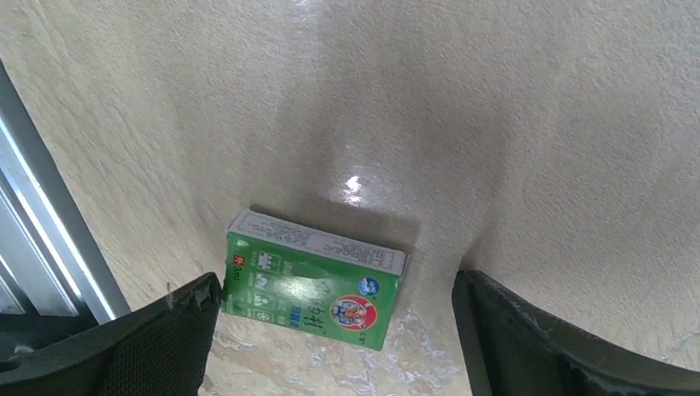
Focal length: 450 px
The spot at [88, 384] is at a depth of 0.080 m.
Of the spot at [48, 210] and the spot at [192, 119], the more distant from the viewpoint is the spot at [48, 210].
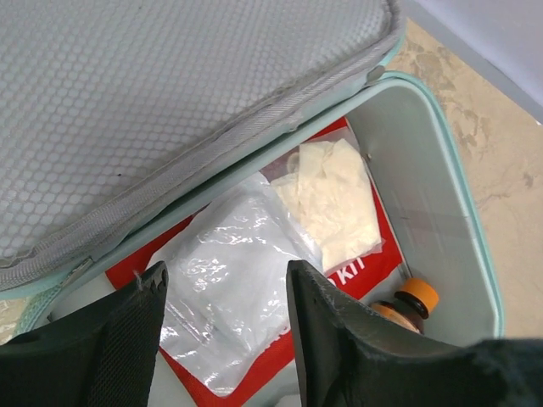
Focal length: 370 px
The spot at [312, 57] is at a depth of 0.163 m.
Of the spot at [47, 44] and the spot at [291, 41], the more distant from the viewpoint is the spot at [291, 41].
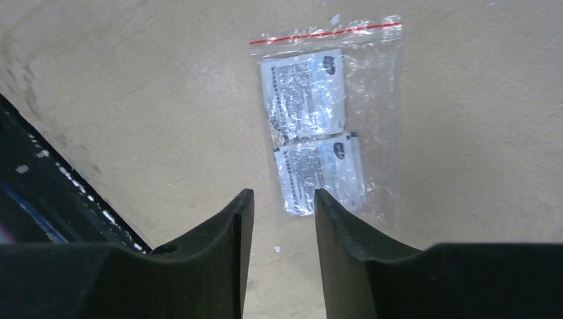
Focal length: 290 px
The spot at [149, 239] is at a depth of 0.250 m.
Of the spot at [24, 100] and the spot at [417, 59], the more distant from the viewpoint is the spot at [24, 100].
